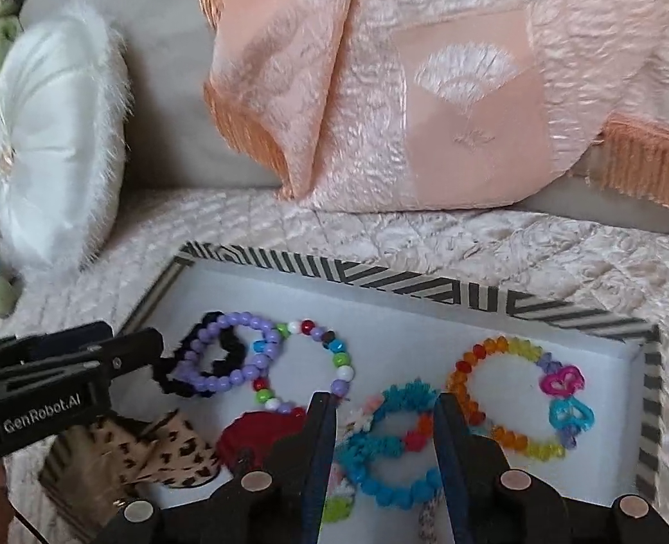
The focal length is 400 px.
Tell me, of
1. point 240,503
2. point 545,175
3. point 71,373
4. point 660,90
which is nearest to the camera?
point 240,503

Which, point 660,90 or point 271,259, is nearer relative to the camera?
point 660,90

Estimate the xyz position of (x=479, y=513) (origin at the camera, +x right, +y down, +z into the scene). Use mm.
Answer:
(28, 48, 65)

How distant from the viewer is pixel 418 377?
0.206 metres

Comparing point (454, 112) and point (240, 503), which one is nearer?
point (240, 503)

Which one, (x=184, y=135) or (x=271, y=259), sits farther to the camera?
(x=184, y=135)

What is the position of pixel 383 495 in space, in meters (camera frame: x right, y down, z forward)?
(0.021, 0.104, 0.164)

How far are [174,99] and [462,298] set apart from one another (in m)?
0.400

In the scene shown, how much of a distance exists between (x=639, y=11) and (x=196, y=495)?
360 millimetres

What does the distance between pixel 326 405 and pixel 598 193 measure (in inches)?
9.23

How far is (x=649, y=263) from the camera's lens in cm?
20.6

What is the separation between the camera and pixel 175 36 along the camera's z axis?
1.159 feet

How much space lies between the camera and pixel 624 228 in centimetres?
23.2

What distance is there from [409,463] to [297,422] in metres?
0.062

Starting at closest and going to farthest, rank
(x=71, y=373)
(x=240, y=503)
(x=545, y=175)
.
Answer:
(x=240, y=503), (x=71, y=373), (x=545, y=175)

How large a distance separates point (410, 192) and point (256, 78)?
155 mm

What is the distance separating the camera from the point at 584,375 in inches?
6.75

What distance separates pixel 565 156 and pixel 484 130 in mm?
53

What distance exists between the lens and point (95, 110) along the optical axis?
0.355m

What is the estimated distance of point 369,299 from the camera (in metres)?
0.245

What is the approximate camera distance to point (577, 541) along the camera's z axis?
0.054 metres

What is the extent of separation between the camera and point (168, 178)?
520mm

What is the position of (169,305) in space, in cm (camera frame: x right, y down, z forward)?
(-13.3, 2.4, 30.0)
